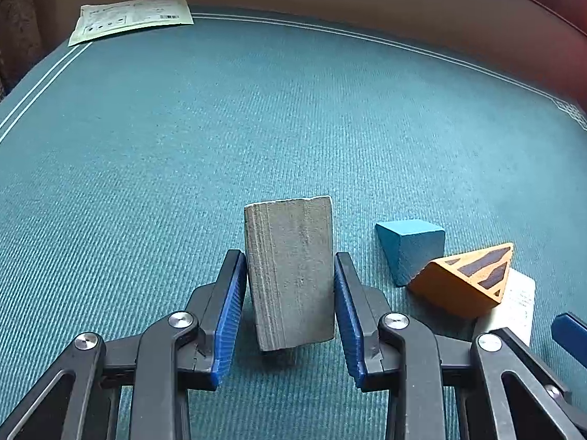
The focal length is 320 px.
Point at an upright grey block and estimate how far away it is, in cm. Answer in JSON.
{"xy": [289, 271], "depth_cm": 10.3}
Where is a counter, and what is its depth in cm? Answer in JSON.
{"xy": [130, 147], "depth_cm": 18.6}
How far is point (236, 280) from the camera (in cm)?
10.1
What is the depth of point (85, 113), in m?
0.20
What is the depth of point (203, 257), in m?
0.15
